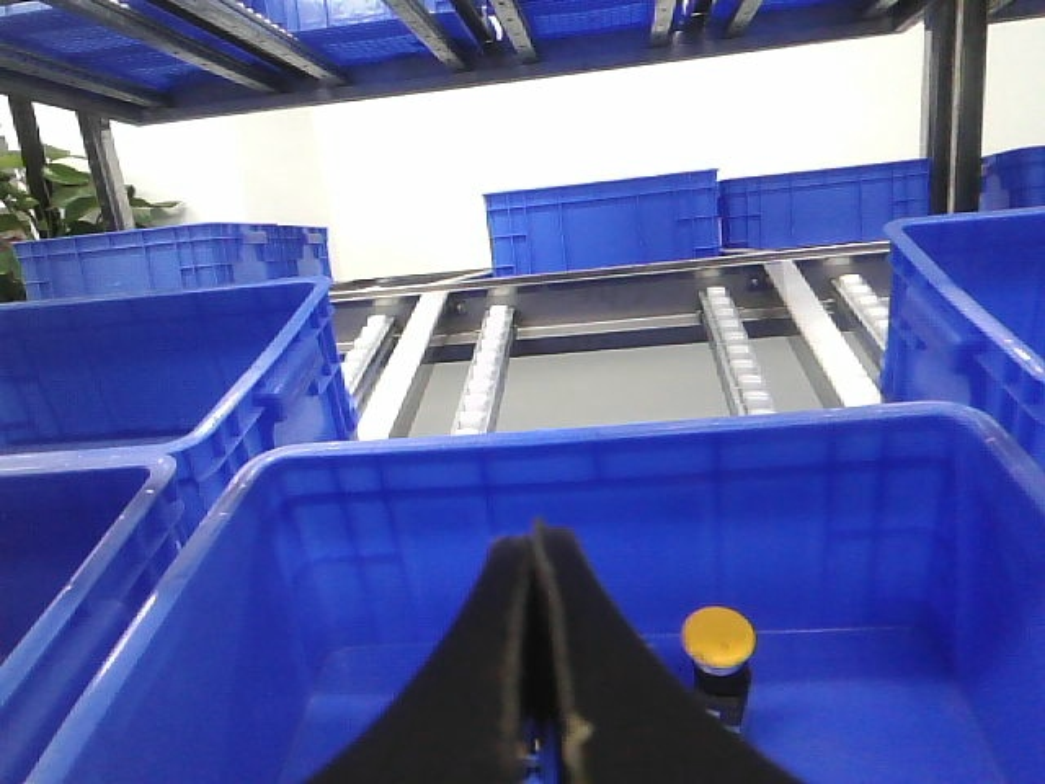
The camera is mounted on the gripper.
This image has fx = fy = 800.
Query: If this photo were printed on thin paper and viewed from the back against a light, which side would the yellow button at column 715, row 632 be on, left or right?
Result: left
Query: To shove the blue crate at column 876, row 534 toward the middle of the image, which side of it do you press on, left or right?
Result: right
